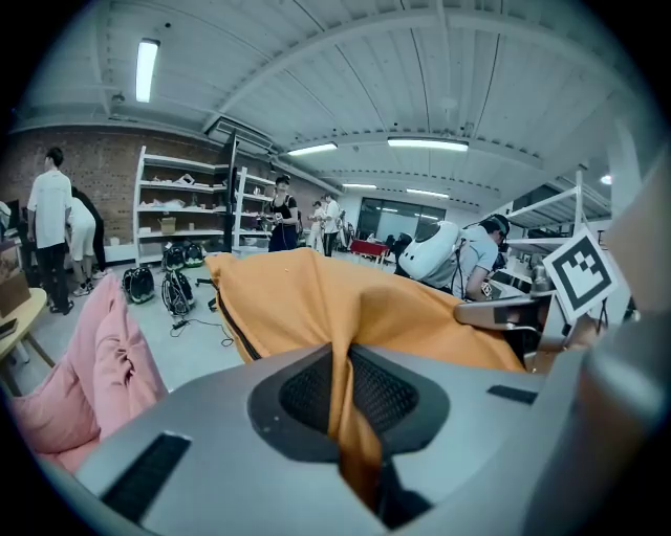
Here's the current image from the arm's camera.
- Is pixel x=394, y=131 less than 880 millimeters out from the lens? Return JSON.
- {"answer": false}
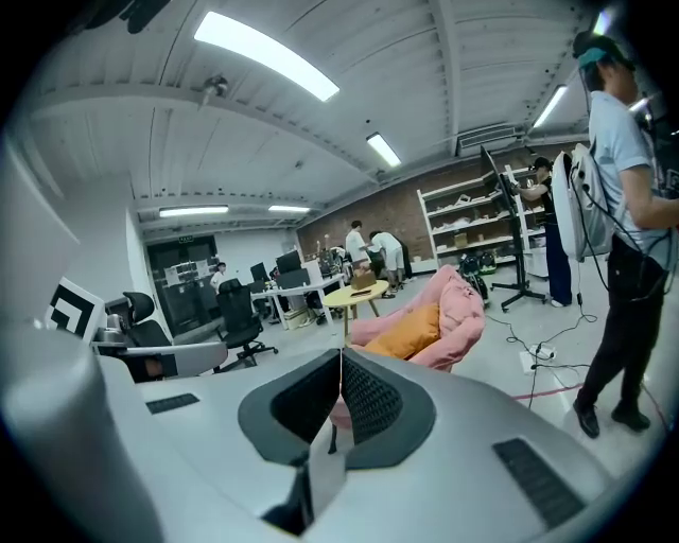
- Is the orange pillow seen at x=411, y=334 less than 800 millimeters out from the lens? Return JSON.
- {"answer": true}
